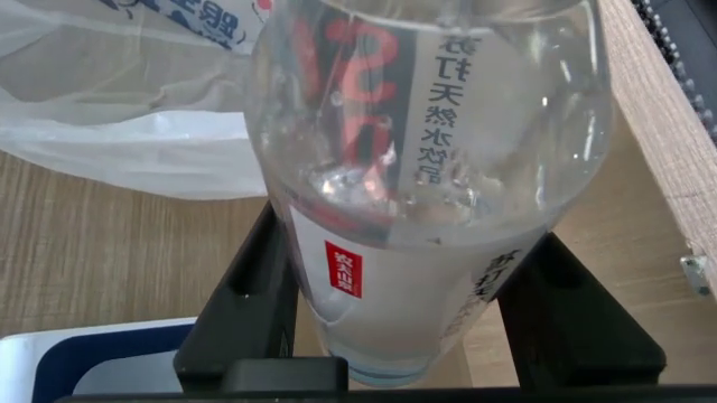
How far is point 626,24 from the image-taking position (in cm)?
19.9

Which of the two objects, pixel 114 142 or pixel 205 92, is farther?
pixel 205 92

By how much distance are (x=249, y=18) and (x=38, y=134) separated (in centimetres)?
24.5

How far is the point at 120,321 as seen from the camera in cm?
20.8

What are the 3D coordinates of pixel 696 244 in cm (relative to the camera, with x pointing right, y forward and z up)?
(16.1, 17.2, -2.1)

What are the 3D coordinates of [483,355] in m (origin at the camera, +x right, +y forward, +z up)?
(0.138, 0.396, -0.168)

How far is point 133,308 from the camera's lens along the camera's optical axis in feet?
0.70

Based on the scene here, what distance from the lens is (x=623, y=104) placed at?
0.20 meters

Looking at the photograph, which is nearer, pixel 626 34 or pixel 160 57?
pixel 626 34

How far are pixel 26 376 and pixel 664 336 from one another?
391 mm

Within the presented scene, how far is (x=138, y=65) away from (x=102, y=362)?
210 millimetres

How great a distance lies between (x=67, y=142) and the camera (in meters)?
0.15

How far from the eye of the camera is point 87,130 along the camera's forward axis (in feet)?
0.52

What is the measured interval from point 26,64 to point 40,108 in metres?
0.03

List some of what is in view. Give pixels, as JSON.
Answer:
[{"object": "clear bottle", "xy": [426, 168]}]

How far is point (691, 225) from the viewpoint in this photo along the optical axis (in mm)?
173

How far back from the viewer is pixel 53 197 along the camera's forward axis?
8.11 inches

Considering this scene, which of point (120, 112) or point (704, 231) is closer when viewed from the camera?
point (704, 231)
